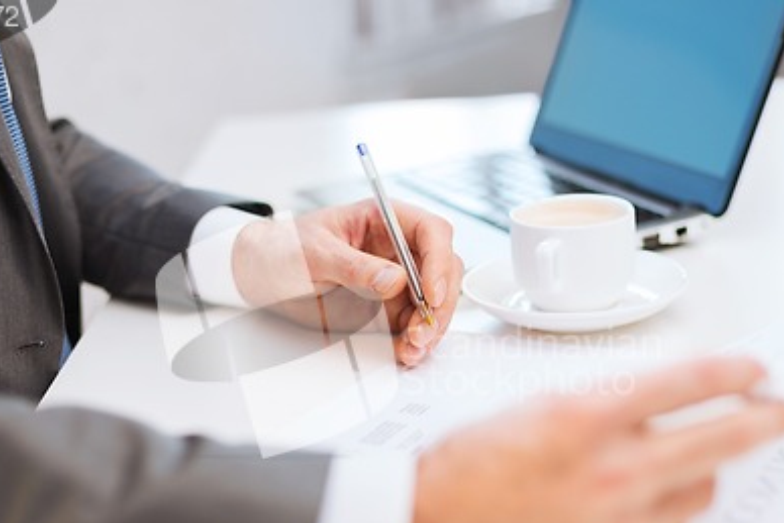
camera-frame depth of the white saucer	1.24 m
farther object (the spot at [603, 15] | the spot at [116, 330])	The spot at [603, 15]
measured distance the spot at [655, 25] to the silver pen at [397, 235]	0.35 m
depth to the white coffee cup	1.24 m
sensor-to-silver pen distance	1.24 m
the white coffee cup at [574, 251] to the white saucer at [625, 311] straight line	0.05 m
